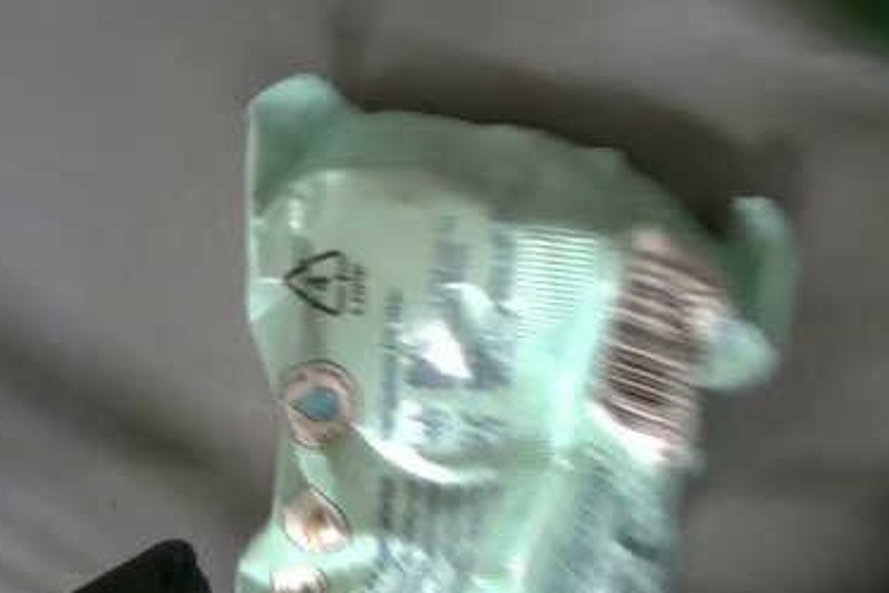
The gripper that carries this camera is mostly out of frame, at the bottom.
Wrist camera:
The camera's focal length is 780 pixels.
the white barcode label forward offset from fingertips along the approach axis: 2 centimetres
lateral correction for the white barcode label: right
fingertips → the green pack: 4 centimetres
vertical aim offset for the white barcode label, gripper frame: 3 centimetres up
